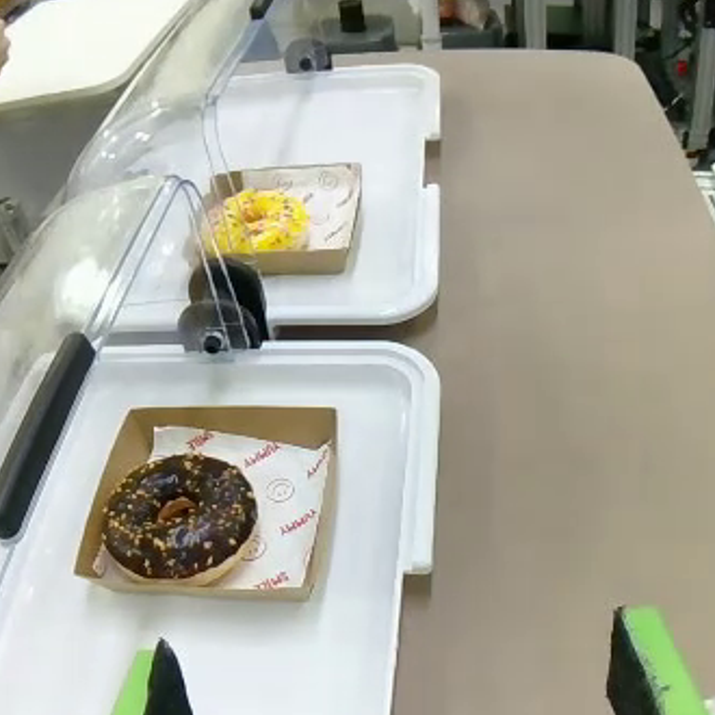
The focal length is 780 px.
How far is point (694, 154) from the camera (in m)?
2.380
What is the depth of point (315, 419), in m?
0.499
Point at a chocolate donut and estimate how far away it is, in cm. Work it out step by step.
Pixel: (180, 514)
Edges: (105, 520), (256, 520)
Apparent size = 256 - 105 = 151 px
Actual size: about 8.9 cm
Distance from the camera = focal length * actual size / apparent size = 780 * 8.9 / 151 = 46.0 cm
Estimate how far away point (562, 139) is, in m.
0.758
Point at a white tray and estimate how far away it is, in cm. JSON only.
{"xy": [373, 118], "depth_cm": 81.3}
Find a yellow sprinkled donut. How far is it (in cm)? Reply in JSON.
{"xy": [256, 222], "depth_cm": 65.3}
